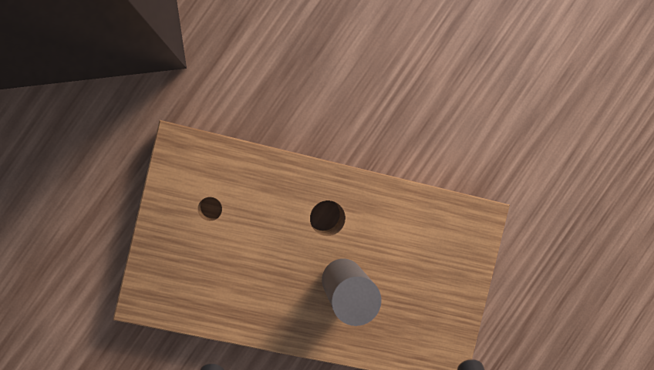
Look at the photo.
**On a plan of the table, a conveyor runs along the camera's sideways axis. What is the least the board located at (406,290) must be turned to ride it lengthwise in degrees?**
14°

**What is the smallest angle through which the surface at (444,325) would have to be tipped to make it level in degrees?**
0°

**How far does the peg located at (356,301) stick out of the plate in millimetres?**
32 mm

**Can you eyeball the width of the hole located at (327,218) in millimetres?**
13 mm

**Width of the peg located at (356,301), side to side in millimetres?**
16 mm

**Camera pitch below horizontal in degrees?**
83°

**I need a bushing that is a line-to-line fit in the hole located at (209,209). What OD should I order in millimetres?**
9 mm

